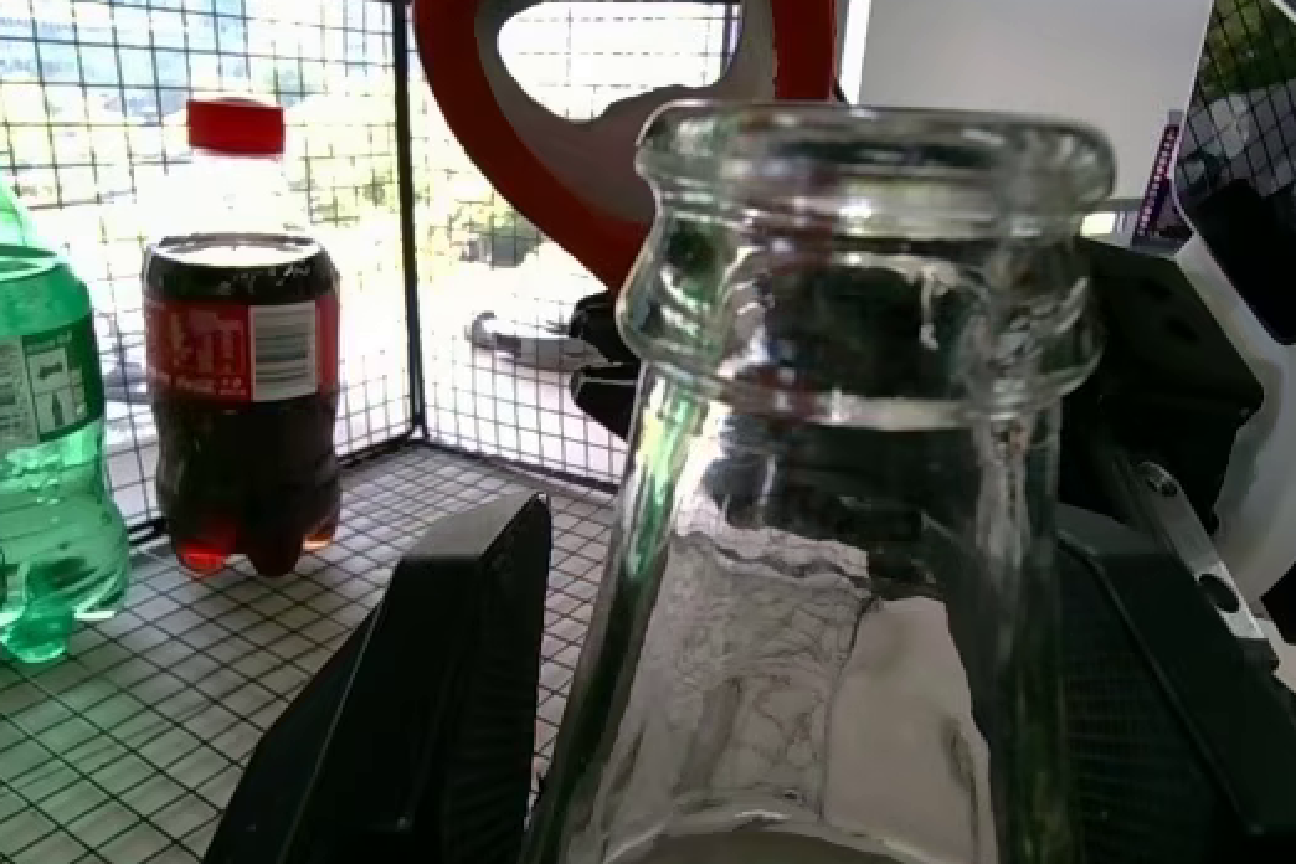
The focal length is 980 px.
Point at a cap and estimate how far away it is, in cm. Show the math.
Position in the image: (239, 125)
Opposite edges: (189, 126), (281, 126)
Size in pixels = 281 - 189 = 92 px
Real size ≈ 2.8 cm
Depth = focal length · real size / size in pixels = 980 · 2.8 / 92 = 29.8 cm
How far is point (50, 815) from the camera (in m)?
0.232
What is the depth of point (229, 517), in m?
0.342
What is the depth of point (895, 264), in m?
0.067
